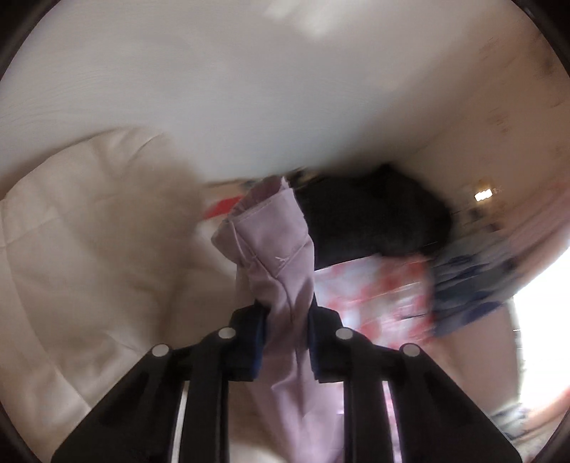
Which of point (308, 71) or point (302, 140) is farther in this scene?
point (302, 140)

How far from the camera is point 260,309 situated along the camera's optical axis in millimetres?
93

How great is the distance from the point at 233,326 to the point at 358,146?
1.612 feet

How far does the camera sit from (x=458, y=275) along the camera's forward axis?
62.8 cm

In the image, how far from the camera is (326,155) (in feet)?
1.407

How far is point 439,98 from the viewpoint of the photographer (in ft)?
1.319

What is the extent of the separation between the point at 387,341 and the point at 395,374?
0.545 meters

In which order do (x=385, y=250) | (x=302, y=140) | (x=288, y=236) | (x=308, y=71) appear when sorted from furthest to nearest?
(x=385, y=250) → (x=302, y=140) → (x=308, y=71) → (x=288, y=236)

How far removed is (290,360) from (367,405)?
0.053m

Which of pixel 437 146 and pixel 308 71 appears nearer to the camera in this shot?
pixel 308 71

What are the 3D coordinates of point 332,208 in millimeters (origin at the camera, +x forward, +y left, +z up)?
(410, -90, 58)

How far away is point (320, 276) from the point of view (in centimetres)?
36.2

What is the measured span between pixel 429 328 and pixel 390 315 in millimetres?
317

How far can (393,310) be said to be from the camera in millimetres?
505

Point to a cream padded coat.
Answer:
[89, 232]

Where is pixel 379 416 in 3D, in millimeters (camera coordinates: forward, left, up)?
(40, -25, -47)

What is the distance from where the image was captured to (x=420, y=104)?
399mm

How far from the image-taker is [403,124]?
1.508 feet
